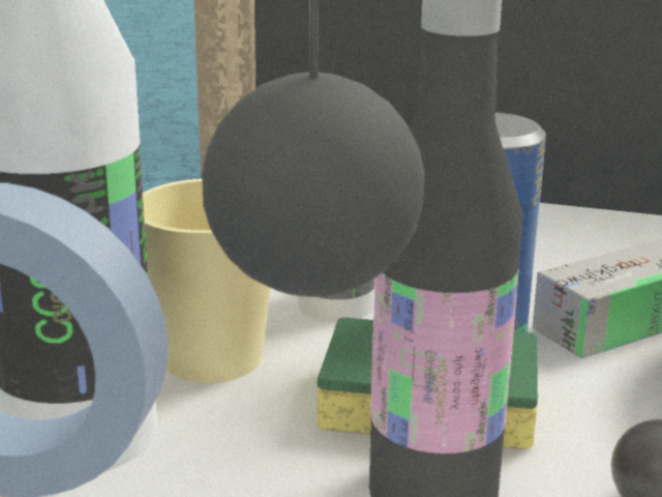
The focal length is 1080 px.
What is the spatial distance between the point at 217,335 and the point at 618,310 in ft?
0.748

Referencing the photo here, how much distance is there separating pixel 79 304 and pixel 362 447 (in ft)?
0.717

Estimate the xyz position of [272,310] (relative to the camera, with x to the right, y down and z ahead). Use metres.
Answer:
(-0.036, 0.038, 0.669)

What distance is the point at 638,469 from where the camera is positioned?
465 mm

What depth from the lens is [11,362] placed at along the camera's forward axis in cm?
48.8

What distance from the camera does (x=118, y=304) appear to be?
1.150 ft

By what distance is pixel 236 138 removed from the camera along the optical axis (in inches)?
11.89

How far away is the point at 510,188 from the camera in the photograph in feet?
1.414

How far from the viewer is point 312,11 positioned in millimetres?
301

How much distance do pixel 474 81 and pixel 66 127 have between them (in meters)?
0.166

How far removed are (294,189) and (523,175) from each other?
11.47 inches

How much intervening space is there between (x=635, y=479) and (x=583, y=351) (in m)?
0.153

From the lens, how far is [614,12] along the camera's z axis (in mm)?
880

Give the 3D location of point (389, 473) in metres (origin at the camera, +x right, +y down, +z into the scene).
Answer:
(0.026, 0.099, 0.474)

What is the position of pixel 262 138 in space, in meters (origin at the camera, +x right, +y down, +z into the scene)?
(-0.019, -0.030, 0.297)

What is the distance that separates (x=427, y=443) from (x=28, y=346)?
181 millimetres

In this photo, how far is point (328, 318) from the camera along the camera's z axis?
65.4cm

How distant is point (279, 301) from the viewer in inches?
26.75

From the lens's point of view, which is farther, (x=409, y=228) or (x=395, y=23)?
(x=395, y=23)
